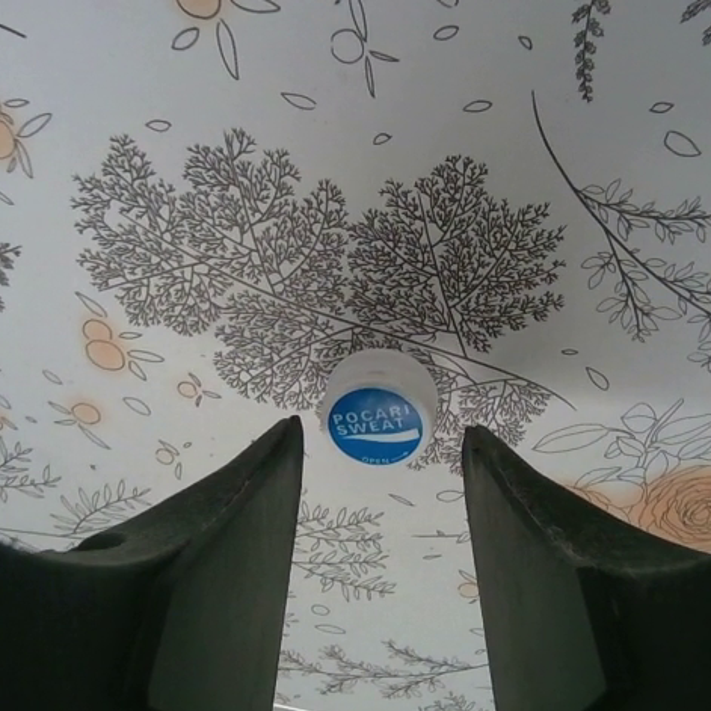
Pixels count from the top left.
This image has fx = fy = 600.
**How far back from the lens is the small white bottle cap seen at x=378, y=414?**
Around 14.9 cm.

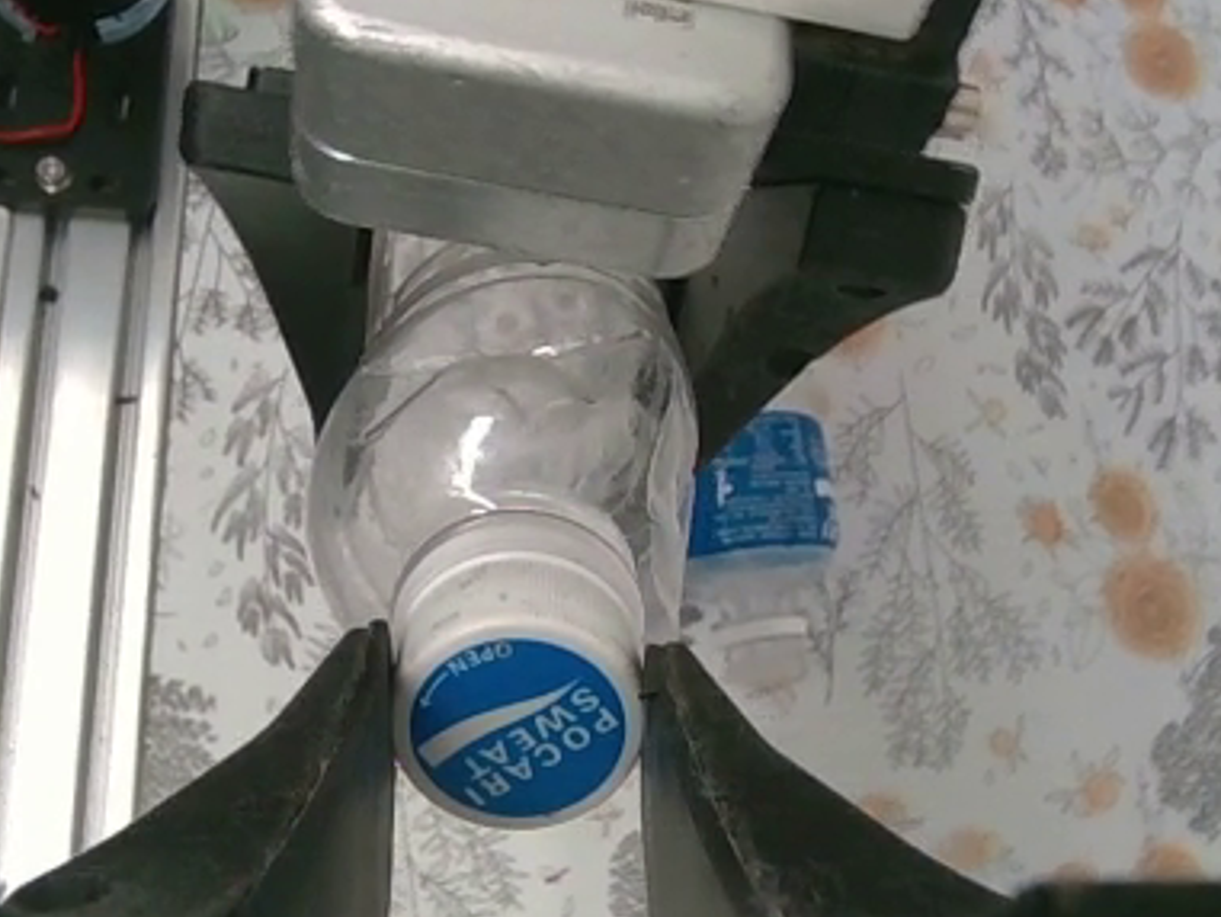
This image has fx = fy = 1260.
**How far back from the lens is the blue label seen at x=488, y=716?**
Around 11.4 cm.

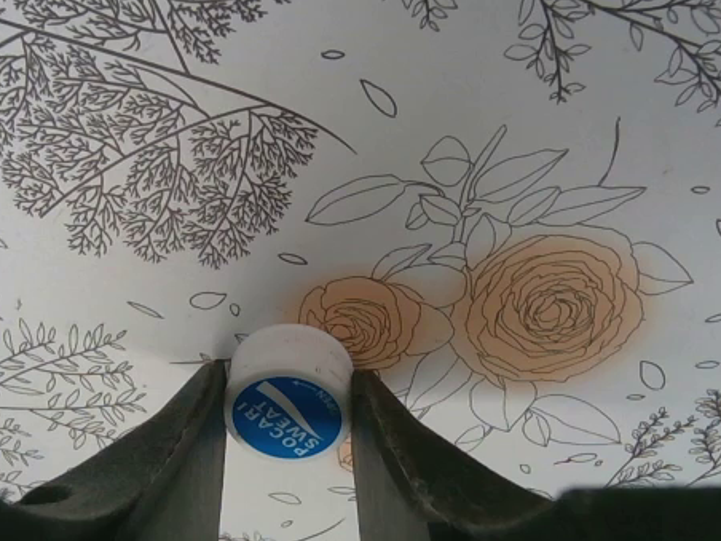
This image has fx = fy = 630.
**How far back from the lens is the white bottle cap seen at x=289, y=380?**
Around 13.2 cm.

